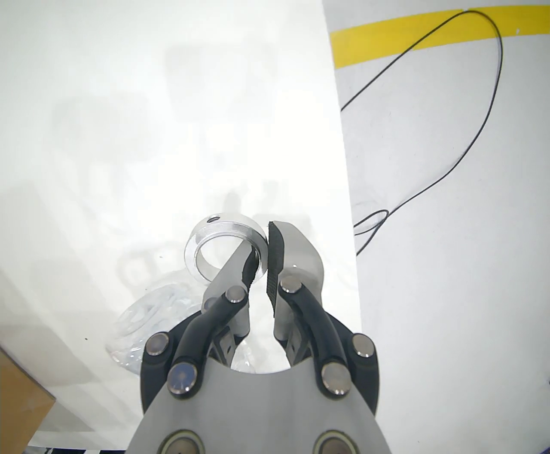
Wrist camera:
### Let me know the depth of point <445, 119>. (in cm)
65.4 centimetres.

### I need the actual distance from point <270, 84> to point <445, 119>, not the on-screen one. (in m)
0.836 metres.

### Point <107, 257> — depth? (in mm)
174 millimetres.

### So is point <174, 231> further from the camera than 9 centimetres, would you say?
Yes.

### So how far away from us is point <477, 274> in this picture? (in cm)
86.7 centimetres.

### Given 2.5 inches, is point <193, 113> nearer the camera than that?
No.

